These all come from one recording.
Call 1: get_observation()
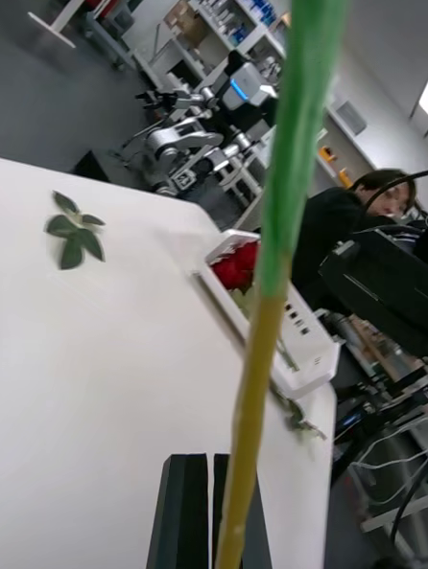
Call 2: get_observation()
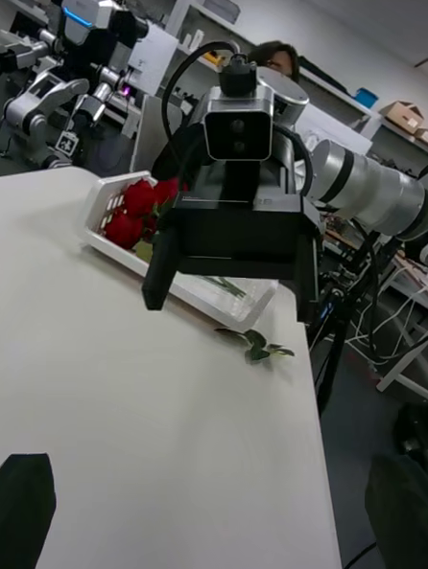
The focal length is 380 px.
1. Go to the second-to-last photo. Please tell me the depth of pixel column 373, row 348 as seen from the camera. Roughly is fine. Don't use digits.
two hundred eighty-eight centimetres
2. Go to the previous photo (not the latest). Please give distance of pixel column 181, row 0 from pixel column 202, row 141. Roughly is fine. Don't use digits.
five hundred twenty-three centimetres
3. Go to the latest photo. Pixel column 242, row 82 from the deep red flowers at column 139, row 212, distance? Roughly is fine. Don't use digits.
forty-seven centimetres
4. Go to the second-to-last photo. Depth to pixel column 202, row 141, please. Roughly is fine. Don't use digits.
two hundred twenty-four centimetres
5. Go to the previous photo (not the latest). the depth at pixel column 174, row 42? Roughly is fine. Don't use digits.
five hundred ninety-seven centimetres
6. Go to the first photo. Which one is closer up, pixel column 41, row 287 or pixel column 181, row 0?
pixel column 41, row 287
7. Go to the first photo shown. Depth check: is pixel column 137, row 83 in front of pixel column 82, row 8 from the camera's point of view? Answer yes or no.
no
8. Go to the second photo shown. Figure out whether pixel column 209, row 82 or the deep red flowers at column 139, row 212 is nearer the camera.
the deep red flowers at column 139, row 212
